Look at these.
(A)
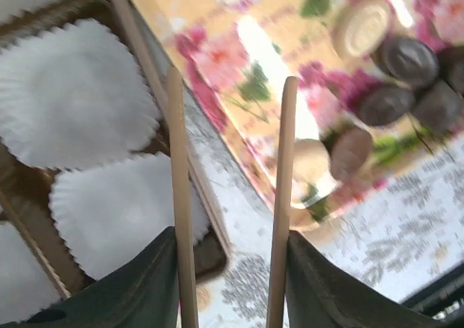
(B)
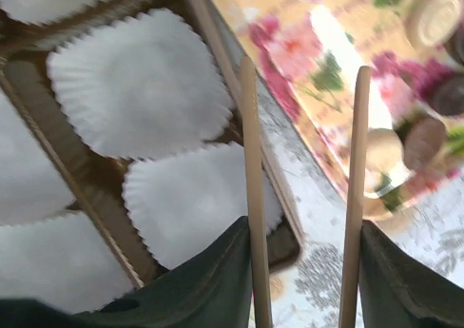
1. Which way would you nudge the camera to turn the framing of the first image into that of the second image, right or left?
left
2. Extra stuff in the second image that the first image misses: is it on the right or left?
left
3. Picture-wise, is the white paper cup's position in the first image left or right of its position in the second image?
left
